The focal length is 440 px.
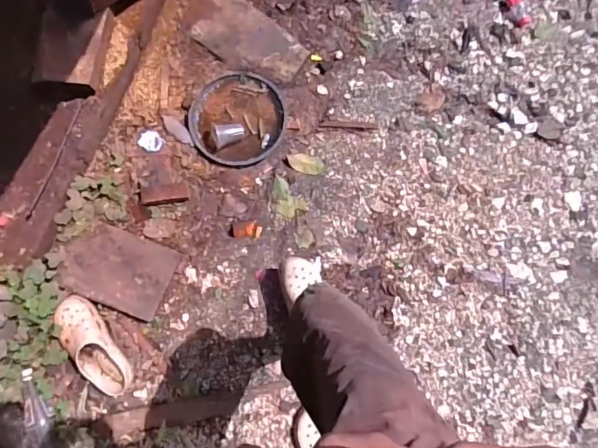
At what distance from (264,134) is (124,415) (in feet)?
2.99

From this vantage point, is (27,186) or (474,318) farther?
(474,318)

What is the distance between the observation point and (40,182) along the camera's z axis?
1157 millimetres

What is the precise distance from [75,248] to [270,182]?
1.993ft

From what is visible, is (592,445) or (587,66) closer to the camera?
(592,445)

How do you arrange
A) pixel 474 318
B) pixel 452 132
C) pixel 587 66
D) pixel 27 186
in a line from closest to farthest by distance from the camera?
pixel 27 186 < pixel 474 318 < pixel 452 132 < pixel 587 66

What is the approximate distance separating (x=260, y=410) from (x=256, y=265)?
0.41 metres

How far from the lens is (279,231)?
1.33m

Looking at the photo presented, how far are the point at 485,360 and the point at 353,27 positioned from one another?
111.1 centimetres

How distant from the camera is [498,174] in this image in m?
1.47

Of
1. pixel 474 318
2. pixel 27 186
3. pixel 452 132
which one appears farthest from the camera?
pixel 452 132

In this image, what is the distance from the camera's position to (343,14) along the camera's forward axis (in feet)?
4.96

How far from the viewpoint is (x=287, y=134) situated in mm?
1393

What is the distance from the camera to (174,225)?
128.4 cm

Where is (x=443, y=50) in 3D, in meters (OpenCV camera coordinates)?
(0.472, -0.575, 1.541)

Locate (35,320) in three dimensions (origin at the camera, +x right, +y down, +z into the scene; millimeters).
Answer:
(-707, 260, 1104)

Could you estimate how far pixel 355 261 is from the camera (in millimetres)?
1336

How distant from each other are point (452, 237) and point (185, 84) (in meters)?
0.95

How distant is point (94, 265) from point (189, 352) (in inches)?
14.68

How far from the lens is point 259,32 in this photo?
1410mm

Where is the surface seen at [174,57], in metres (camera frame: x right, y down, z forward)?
(-0.398, -0.531, 1.375)

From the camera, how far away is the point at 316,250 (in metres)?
1.33
